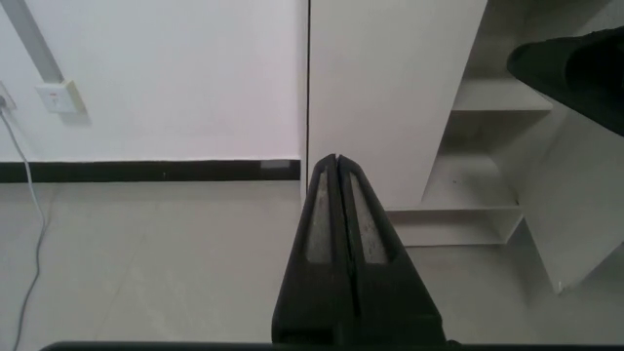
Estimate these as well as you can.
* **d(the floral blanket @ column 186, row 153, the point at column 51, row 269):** floral blanket not found
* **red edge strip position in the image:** not found
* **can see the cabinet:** yes
